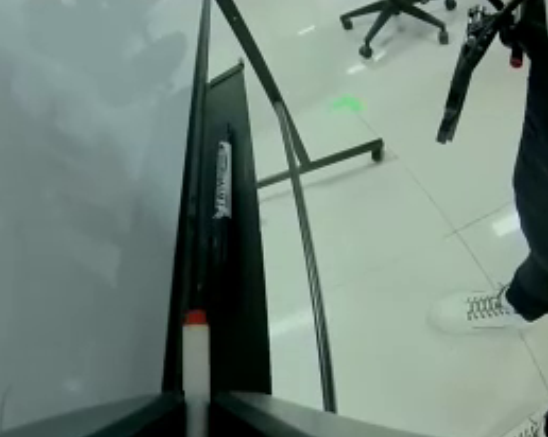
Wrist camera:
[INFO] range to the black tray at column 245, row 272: 15.9 centimeters.
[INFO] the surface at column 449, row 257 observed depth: 105.1 centimeters.
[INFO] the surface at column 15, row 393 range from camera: 6.2 centimeters.
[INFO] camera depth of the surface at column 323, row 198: 133.8 centimeters.
